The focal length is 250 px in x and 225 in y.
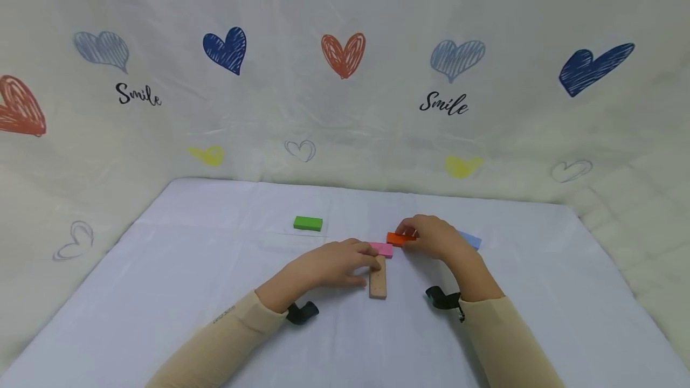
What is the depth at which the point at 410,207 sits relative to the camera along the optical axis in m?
0.618

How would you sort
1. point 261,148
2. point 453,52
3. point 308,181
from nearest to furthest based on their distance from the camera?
point 453,52 → point 261,148 → point 308,181

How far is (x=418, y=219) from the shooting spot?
0.487 meters

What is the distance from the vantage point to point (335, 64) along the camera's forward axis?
1.493ft

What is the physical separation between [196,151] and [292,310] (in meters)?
0.456

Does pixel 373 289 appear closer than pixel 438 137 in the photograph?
Yes

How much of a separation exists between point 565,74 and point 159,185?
2.906 ft

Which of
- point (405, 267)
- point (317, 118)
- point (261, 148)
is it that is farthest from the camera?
point (261, 148)

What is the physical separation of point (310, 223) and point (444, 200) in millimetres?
341

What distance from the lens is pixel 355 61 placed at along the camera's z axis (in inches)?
17.61

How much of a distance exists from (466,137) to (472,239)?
23.0 cm

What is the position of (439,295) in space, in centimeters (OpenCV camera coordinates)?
(17.0, 18.7, 41.9)

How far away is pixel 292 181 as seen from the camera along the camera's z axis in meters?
0.709

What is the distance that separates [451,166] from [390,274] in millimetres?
292

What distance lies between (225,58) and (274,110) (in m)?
0.134

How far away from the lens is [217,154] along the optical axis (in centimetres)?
60.9

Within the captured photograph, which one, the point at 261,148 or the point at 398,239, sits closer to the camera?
the point at 398,239

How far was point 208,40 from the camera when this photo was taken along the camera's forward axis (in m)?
0.450

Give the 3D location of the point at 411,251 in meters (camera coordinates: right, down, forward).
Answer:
(0.148, 0.126, 0.501)

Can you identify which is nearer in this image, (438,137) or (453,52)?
(453,52)

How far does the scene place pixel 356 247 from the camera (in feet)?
1.447

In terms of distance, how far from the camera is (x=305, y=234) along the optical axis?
0.555m

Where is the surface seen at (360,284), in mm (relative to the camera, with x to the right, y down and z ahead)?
(39, 164, 415)
